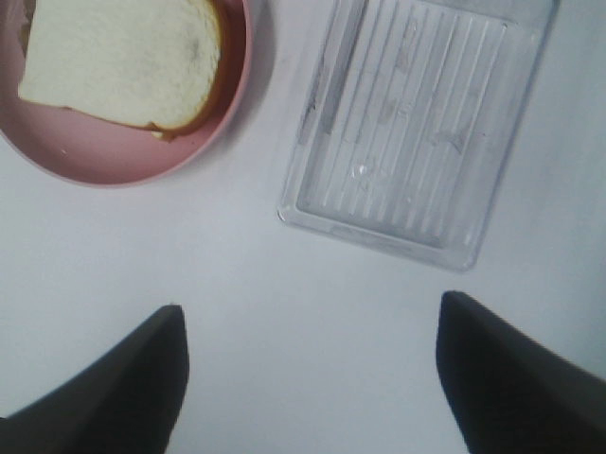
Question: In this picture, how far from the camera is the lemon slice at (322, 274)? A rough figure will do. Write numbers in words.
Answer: Not in the image.

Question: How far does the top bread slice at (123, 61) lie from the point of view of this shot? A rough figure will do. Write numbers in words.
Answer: Thirty-one centimetres.

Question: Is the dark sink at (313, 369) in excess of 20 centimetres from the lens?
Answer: Dark sink not visible.

